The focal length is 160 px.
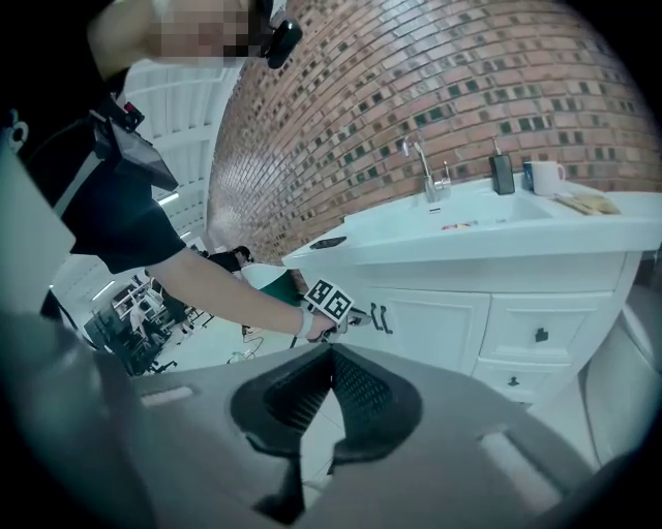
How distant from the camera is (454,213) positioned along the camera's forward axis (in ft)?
1.481

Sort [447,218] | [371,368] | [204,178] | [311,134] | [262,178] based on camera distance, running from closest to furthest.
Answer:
[371,368], [447,218], [311,134], [262,178], [204,178]

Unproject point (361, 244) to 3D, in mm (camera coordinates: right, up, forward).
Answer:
(65, 52, 346)

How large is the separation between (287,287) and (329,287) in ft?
4.736

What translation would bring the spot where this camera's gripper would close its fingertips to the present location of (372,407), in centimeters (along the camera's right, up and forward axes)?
(2.6, -1.3, -4.8)

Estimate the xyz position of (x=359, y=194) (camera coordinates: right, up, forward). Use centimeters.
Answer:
(14.6, 39.7, 80.3)

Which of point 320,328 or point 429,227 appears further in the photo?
point 429,227

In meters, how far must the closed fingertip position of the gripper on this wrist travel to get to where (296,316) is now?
0.229

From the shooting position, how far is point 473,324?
0.281 metres

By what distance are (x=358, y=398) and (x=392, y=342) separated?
52.9cm

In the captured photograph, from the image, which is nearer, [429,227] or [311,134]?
[429,227]

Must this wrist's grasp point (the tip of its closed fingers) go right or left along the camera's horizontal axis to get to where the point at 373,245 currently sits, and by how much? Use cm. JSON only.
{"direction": "right", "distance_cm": 9.2}

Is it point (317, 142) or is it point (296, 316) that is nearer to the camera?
point (296, 316)

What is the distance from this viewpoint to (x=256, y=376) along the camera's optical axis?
6.0 centimetres

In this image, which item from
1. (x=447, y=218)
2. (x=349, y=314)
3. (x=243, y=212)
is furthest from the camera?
(x=243, y=212)

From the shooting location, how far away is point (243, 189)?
1580 millimetres

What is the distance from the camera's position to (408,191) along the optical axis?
2.095ft

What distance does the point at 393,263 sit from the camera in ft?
1.153

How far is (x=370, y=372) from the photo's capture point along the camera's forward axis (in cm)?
6.7

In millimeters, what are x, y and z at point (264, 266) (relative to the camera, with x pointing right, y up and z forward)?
(-999, 23, 2191)

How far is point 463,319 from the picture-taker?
0.295 m

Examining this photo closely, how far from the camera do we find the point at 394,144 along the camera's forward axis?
0.554 meters

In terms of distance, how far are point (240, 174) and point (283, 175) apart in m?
0.825

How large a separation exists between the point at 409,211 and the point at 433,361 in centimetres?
58.1

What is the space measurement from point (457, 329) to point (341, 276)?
36.1 cm

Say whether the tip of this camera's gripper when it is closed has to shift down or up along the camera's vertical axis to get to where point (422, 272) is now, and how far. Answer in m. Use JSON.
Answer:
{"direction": "up", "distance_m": 0.043}

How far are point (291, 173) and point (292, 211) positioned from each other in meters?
0.312
